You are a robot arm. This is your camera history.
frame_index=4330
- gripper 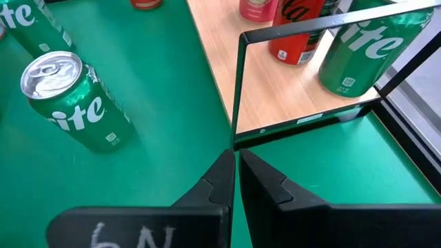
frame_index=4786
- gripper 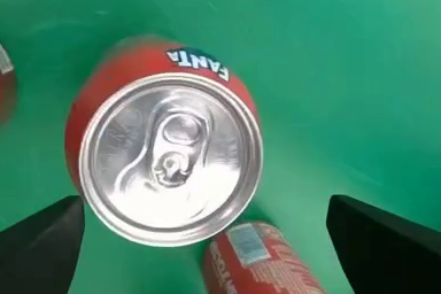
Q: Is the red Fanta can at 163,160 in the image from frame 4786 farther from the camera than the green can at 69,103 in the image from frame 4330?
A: Nope.
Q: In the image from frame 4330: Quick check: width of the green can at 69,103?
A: 63 millimetres.
